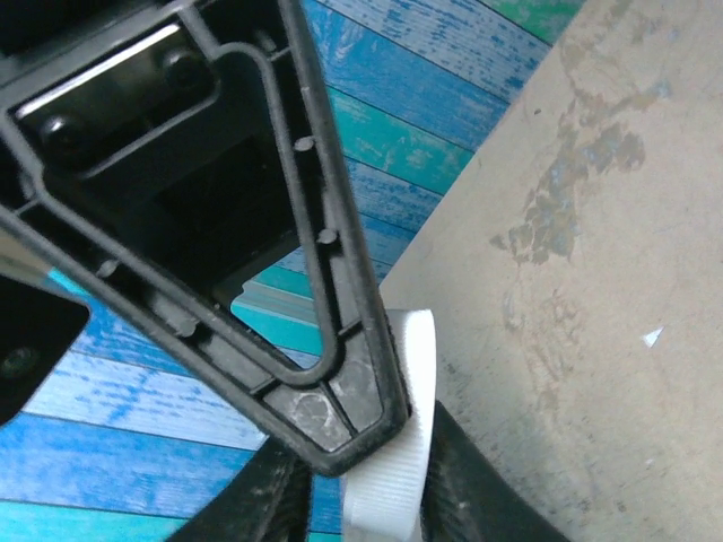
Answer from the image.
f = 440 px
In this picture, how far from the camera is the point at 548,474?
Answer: Approximately 32.2 cm
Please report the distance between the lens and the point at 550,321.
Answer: Approximately 36.6 cm
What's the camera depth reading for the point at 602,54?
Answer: Approximately 40.8 cm
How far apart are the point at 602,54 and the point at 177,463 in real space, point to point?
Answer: Approximately 66.3 cm
